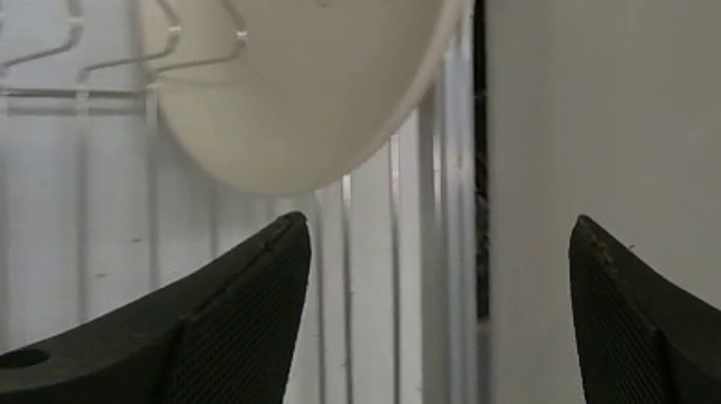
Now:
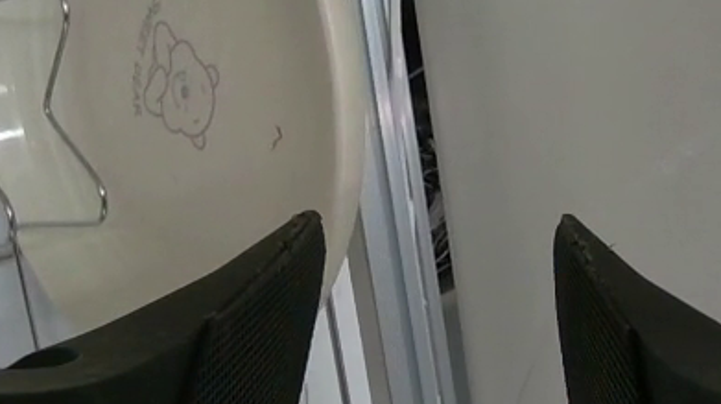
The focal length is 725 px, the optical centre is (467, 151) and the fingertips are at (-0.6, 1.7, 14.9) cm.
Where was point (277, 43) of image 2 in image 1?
out of view
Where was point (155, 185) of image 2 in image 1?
[280, 35]
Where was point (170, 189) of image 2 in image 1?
[293, 37]
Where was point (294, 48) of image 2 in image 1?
out of view
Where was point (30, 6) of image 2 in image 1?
out of view
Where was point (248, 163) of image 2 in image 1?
[361, 16]
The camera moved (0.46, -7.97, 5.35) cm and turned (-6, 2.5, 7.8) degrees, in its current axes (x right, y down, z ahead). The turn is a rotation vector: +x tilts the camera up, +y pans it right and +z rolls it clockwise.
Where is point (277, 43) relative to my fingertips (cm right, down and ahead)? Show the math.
Match in image 1: out of view, so can't triangulate
Depth ≈ 20.0 cm
Right of the camera = (x - centre x) × depth / focal length = (277 - 467) × 20.0 / 725 = -5.2 cm
Down from the camera = (y - centre y) × depth / focal length = (43 - 151) × 20.0 / 725 = -3.0 cm
Offset = (right, down, depth) - fingertips = (-5.2, -3.0, 20.0) - (-0.6, 1.7, 14.9) = (-4.6, -4.7, 5.1) cm
Between the fingers? no
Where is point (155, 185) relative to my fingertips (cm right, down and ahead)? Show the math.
Match in image 1: (280, 35)
Lens distortion: small
With the camera's turn undone = (280, 35) rotated by (6, -2.5, -7.8) degrees = (222, -16)
Parallax in y = -16 - 185 = -201 px
Pixels from centre = -16 - 151 = -167 px
Depth = (focal length × move down - pixels from centre × move ahead) / parallax = (725 × (-7.97) - (-167) × 5.35) / (-201) = (-5778.25 - (-893.45)) / (-201) = -4884.8 / (-201) = 24.3 cm
Right of the camera = (x - centre x) × depth / focal length = (155 - 467) × 24.3 / 725 = -10.5 cm
Down from the camera = (y - centre y) × depth / focal length = (185 - 151) × 24.3 / 725 = 1.1 cm
Offset = (right, down, depth) - fingertips = (-10.5, 1.1, 24.3) - (-0.6, 1.7, 14.9) = (-9.9, -0.6, 9.4) cm
Between the fingers? no
